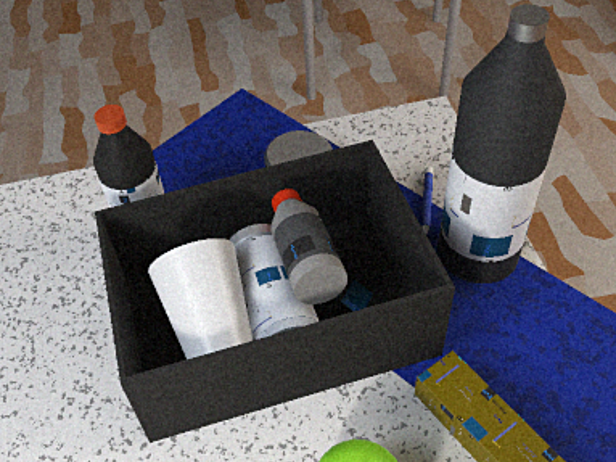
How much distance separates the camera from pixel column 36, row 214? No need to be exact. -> About 879 mm.
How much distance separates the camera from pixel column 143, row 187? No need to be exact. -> About 752 mm.
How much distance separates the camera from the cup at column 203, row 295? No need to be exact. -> About 648 mm.
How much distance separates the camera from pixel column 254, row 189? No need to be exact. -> About 760 mm.
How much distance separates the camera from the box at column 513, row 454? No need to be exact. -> About 637 mm.
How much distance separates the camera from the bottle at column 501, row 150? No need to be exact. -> About 636 mm.
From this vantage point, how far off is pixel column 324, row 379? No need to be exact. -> About 700 mm.
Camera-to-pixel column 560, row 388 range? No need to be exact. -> About 713 mm.
